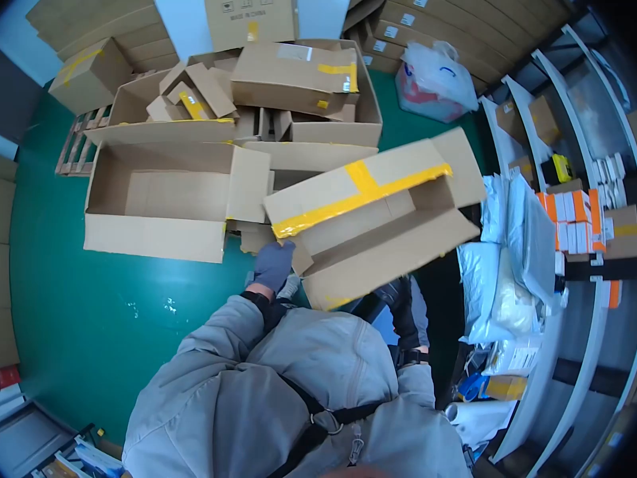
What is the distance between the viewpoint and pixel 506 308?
2.278 feet

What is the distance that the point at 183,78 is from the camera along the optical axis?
0.720 m

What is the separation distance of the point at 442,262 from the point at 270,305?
0.796 metres

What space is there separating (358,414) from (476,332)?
784 mm

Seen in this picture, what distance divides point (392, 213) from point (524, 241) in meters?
0.552

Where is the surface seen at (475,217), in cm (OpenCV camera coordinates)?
(65.9, -9.0, 86.5)

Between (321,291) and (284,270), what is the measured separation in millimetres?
109

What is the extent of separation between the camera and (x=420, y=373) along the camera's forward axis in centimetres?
44.9

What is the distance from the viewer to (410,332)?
525mm

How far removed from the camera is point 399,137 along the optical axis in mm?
1787

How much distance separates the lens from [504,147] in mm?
1438

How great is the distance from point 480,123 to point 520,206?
1.436 metres

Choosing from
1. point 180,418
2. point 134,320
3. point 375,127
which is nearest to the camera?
point 180,418

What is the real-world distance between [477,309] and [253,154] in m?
0.958

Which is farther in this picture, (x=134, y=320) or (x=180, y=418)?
(x=134, y=320)

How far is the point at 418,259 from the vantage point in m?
0.587

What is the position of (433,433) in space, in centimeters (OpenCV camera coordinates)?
(14.1, 22.3, 19.4)

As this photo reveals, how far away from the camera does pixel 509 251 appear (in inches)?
30.31

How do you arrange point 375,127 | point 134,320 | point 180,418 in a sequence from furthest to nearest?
point 134,320
point 375,127
point 180,418

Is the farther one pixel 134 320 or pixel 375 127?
pixel 134 320

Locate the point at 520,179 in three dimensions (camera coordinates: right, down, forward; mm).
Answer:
(892, -260, 776)

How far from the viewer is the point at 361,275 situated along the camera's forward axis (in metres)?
0.601
